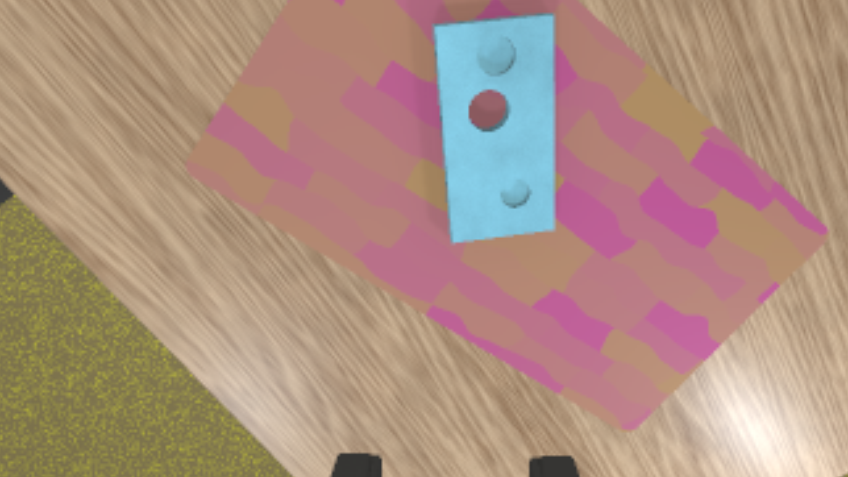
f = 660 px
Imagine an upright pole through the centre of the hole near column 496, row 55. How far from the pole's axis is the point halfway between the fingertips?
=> 3 inches.
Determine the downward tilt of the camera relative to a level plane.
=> 65°.
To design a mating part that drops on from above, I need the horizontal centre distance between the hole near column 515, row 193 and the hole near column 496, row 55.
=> 4 inches.
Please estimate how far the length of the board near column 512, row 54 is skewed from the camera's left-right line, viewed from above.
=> 85°.
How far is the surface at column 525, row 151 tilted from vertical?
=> 90°.
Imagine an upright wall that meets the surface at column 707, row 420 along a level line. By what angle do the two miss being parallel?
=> 90°.
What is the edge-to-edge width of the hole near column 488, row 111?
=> 1 inch.
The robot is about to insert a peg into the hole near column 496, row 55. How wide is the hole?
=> 1 inch.
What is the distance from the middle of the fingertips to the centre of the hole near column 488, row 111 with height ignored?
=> 3 inches.
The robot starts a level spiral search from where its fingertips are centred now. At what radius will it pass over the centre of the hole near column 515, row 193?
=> 4 inches.
